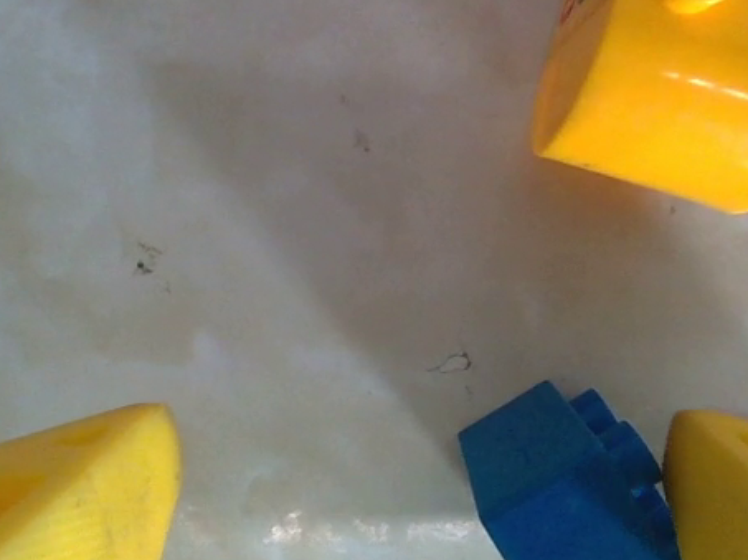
**In the wrist view, how should the gripper be shifted to sit in line with the rounded yellow brick at pixel (725, 0) in inches? Tell me briefly.**
It needs 1.4 inches to the right and 2.4 inches up.

**How far to go forward till I'm level with the rounded yellow brick at pixel (725, 0) in inches? Tell me briefly.**
Estimated 0.4 inches.

**Quick one: fingertip distance to the blue brick at pixel (568, 498) in inches? Tell me briefly.**
I'd put it at 0.8 inches.

